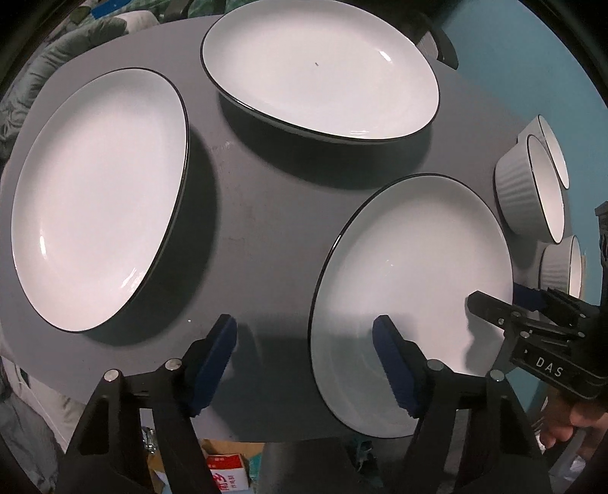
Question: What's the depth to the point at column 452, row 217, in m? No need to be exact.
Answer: 0.13 m or so.

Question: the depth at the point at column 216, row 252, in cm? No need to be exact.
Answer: The camera is 13 cm from the point at column 216, row 252.

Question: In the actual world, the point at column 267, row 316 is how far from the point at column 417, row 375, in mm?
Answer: Straight line: 88 mm.

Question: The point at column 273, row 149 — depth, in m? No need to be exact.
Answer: The camera is 0.13 m from the point at column 273, row 149.

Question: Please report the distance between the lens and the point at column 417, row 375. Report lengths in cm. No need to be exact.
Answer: It's about 6 cm away.

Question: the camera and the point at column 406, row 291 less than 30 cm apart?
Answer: Yes

